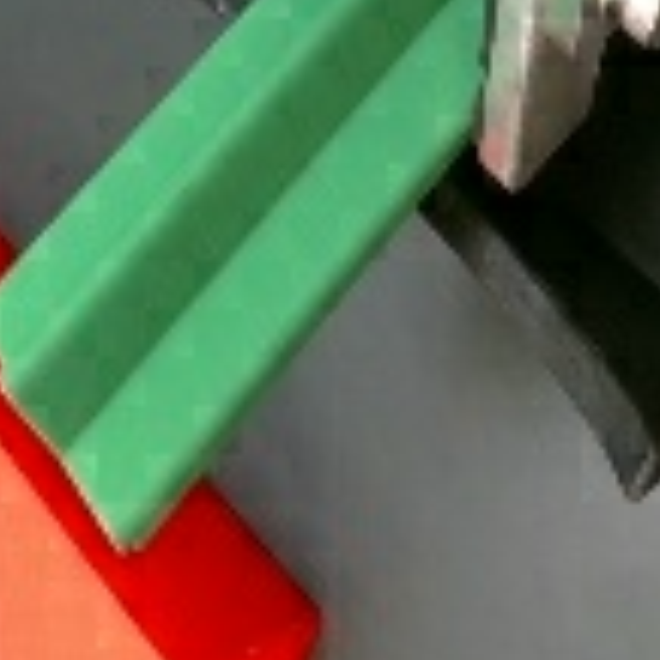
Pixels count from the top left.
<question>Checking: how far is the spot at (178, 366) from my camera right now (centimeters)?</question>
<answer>12.9 cm</answer>
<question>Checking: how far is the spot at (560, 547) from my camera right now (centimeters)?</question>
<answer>20.5 cm</answer>
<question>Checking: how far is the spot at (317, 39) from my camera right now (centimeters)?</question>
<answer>13.7 cm</answer>
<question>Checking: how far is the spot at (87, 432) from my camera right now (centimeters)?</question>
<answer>12.7 cm</answer>
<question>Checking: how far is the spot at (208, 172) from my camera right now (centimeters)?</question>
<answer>12.7 cm</answer>
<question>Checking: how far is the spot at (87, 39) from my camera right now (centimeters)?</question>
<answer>28.2 cm</answer>
